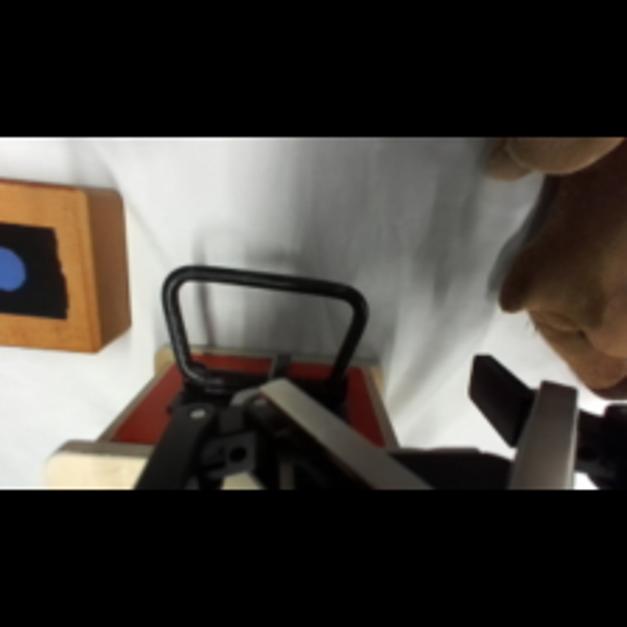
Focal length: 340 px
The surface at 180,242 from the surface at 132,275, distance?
approx. 38 mm
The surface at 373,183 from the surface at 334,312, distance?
approx. 82 mm
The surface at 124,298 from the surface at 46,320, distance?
approx. 41 mm
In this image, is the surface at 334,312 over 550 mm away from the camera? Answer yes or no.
no
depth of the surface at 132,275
approx. 213 mm
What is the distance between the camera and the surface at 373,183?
approx. 200 mm
